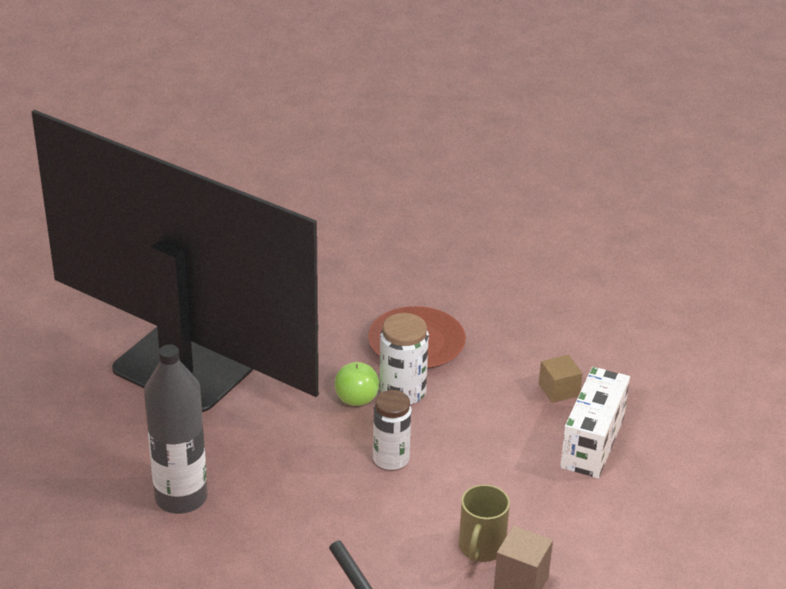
what depth is point (142, 582) at
Give it in meters. -> 2.48
depth of point (251, 207)
Give it in meters. -> 2.55
Length of the straight line joining point (579, 455) and the monitor at (182, 261), in meters? -> 0.75
Tell me the distance between the box at (522, 560) and the bottle at (175, 435). Give it in meters. -> 0.57
Any idea how far point (780, 148) is from the jar at (404, 356), in meters? -> 1.22
Estimate the distance between the camera and the box at (522, 560). Give it in meters. -> 2.42
Now find how far point (443, 60) is from point (251, 207). Give it in meters. -> 1.36
I want to know how far the jar at (404, 356) is from the camera. Give it in meters. -> 2.75
